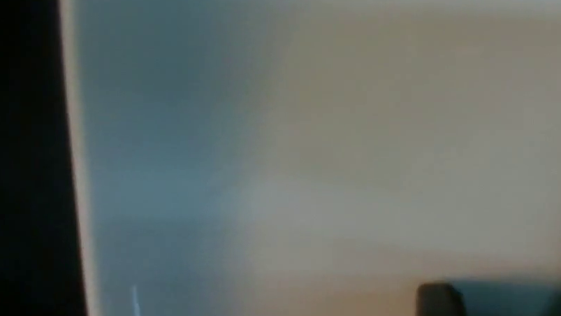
- Let me check the distance from pixel (302, 156) to pixel (360, 160). (Unit: cm) Number only.
= 1.0
- Camera distance of pixel (360, 160) in cm? Number only.
= 11.1
- the camera and pixel (22, 119) more than 6 cm apart?
= yep
- What's the range from the camera to pixel (311, 169) in cm? Number only.
= 11.3
